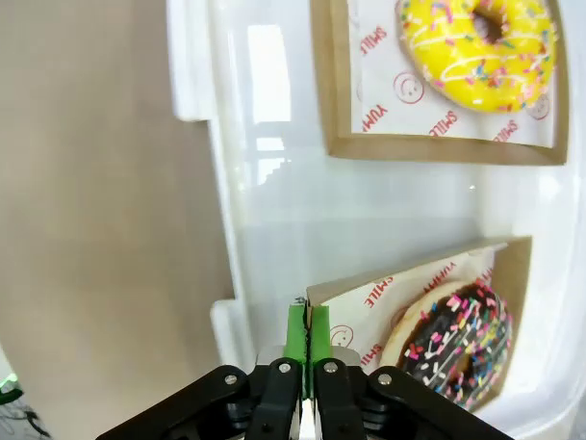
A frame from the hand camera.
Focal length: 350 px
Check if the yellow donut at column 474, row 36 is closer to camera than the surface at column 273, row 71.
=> yes
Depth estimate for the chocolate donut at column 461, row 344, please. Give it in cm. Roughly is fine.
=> 16 cm or so.
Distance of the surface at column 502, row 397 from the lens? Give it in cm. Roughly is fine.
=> It's 23 cm away.
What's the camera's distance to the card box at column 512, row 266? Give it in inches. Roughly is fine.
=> Roughly 7 in.
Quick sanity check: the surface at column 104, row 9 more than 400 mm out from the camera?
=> no
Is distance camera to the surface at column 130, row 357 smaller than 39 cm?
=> yes
